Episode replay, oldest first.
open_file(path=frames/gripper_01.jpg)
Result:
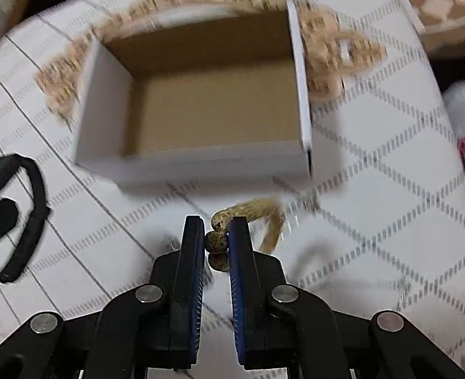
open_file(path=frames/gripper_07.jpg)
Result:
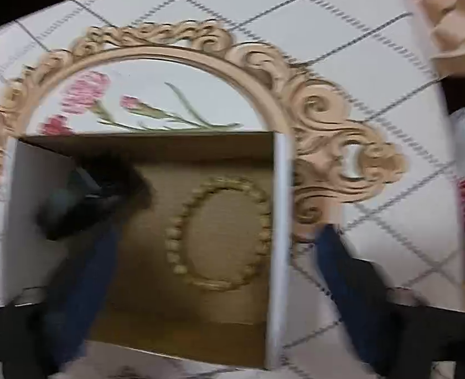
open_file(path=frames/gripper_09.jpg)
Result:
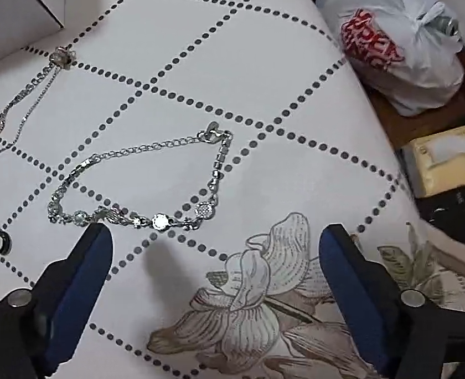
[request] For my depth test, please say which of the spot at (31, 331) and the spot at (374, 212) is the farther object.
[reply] spot at (374, 212)
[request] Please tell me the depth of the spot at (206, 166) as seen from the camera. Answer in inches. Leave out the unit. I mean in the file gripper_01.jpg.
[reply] 9.7
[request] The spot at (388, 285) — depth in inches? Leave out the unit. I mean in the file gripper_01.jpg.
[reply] 9.2
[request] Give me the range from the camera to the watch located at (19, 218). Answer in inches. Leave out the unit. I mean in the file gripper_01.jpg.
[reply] 6.6
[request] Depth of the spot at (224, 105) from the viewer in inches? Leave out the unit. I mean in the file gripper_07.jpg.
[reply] 9.5
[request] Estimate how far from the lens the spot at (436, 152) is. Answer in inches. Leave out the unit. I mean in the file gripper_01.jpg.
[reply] 9.6
